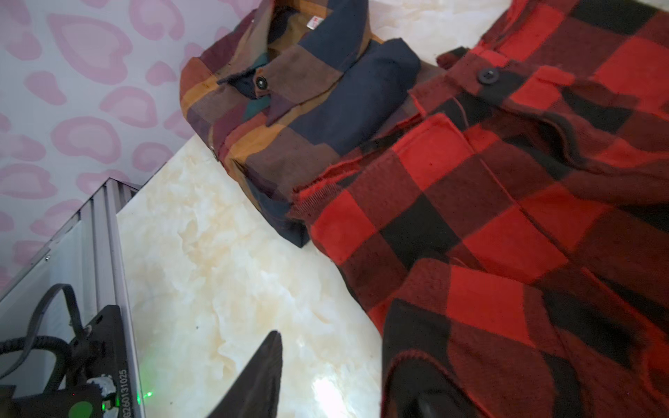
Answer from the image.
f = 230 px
1. Relative to where the flannel near <289, 92> is, is the plaid shirt near <521, 186> farther from the lens or closer to it?
closer
2. Down or up in the picture: which way must the flannel near <289, 92> go to end up at the plaid shirt near <521, 186>?
down
3. So, is the plaid shirt near <521, 186> currently left of my fingers? Answer yes or no.
no
